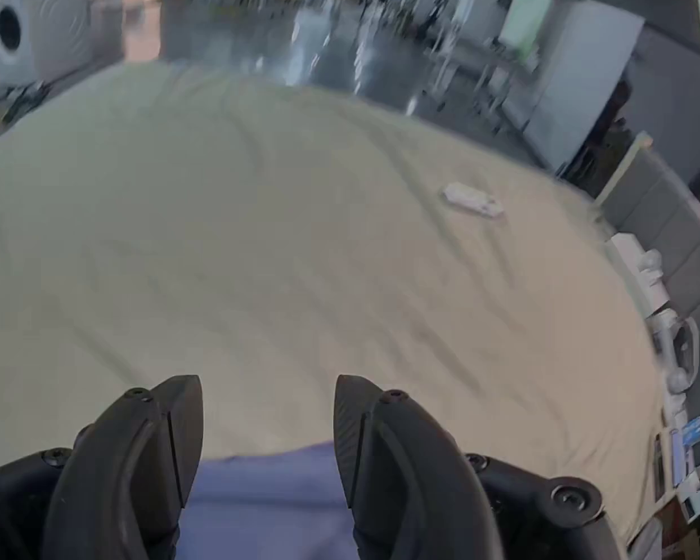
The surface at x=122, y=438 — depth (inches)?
approx. 2.4 inches
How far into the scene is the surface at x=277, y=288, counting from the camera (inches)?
approx. 15.7 inches
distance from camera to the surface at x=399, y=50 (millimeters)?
approx. 4153 millimeters
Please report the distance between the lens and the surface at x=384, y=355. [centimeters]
approx. 39.6 centimeters
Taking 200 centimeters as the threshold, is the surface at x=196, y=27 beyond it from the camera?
yes
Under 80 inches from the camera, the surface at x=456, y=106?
no
